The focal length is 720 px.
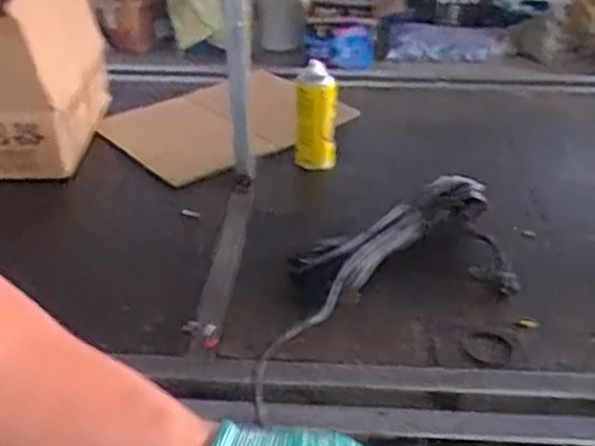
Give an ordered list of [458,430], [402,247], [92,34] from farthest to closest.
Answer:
1. [92,34]
2. [402,247]
3. [458,430]

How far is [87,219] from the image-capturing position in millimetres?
1353

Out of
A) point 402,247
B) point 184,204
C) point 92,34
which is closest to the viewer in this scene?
point 402,247

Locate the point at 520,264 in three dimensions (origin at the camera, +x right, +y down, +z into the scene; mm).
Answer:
(346, 65, 1106)

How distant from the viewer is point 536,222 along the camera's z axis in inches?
45.93

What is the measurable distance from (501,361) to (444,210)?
1.002 ft

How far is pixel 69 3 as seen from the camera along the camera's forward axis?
1.35m

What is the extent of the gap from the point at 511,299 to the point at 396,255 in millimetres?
175

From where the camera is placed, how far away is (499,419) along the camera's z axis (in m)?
0.78

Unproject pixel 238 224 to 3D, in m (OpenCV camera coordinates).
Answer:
(-0.096, 0.003, 1.156)

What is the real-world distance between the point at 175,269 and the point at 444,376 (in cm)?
60.1

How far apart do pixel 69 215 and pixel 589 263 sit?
92.3 cm

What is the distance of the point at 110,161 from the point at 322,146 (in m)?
0.40

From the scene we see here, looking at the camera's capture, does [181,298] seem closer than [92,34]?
Yes

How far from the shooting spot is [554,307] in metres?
0.94

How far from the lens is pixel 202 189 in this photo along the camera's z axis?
3.977 ft

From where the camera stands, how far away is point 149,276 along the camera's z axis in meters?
1.31

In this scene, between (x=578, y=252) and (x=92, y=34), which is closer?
(x=578, y=252)

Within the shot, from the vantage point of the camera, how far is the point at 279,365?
2.745 ft

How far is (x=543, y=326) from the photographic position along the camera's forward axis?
35.84 inches

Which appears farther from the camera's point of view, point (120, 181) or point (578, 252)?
point (120, 181)

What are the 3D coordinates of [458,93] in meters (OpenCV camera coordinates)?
(0.365, -0.293, 1.618)

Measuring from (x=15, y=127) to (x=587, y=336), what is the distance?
969 millimetres
